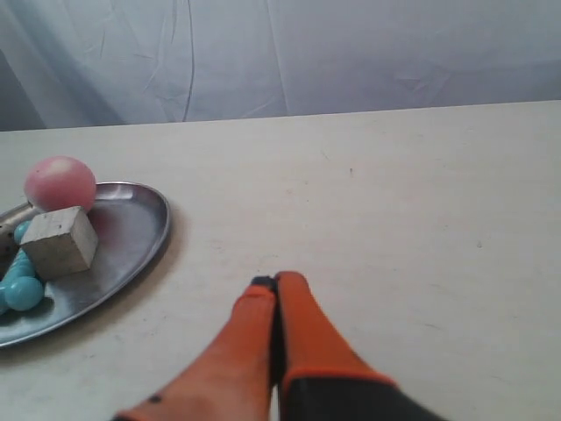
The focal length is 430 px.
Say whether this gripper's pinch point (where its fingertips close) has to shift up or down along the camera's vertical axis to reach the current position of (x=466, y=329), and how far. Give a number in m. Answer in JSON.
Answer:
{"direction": "down", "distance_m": 0.067}

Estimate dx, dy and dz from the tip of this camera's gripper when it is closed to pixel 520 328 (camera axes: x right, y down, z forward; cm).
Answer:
(17.2, 6.5, 19.1)

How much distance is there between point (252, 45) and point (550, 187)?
1.789ft

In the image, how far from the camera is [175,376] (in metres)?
0.325

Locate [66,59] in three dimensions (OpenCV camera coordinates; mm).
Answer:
(-456, -286, 934)

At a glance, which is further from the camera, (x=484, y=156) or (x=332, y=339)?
(x=484, y=156)

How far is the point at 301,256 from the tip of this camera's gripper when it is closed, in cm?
29.5

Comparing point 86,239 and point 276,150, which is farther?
point 276,150

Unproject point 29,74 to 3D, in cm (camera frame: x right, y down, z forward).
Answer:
(-57.0, -26.9, 99.5)

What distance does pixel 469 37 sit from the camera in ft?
2.222

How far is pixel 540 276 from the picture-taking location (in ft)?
1.134

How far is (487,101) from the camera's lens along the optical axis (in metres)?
0.723

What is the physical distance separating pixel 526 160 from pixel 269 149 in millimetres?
318

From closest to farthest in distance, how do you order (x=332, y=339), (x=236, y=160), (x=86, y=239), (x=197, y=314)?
(x=332, y=339) → (x=197, y=314) → (x=86, y=239) → (x=236, y=160)

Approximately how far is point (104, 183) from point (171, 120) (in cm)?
40.0

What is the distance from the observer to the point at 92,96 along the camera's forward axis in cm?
97.4

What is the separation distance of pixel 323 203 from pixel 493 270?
0.605 feet

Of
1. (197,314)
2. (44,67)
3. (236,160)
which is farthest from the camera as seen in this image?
(44,67)

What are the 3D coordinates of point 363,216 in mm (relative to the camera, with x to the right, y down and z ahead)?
(87, 24, 449)

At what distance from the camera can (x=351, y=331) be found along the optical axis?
0.331 meters

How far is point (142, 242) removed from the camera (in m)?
0.472

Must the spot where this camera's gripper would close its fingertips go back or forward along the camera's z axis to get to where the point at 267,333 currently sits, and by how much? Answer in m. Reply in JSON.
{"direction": "back", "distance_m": 0.034}

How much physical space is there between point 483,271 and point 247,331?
328mm

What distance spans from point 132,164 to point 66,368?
0.357 metres

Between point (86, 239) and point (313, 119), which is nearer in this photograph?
point (86, 239)

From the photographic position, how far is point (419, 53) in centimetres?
71.5

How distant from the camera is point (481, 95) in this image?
2.366 feet
